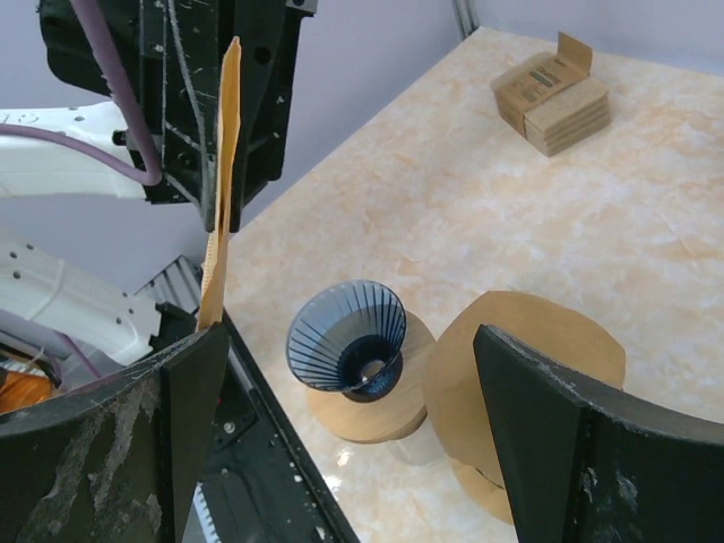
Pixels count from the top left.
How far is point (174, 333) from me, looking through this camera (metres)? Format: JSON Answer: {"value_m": 0.52}
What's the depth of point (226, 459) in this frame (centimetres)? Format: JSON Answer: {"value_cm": 54}
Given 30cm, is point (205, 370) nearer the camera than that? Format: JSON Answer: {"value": true}
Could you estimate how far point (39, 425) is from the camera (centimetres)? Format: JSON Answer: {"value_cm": 7}
